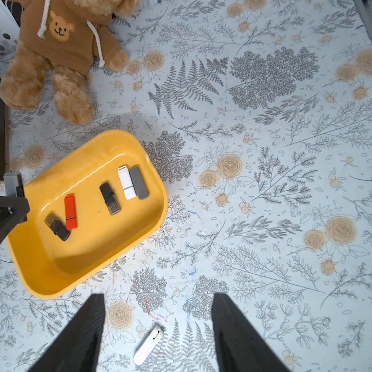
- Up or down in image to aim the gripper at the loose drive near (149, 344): down
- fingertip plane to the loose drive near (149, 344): 12.0 cm
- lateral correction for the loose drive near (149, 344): left: 1.6 cm
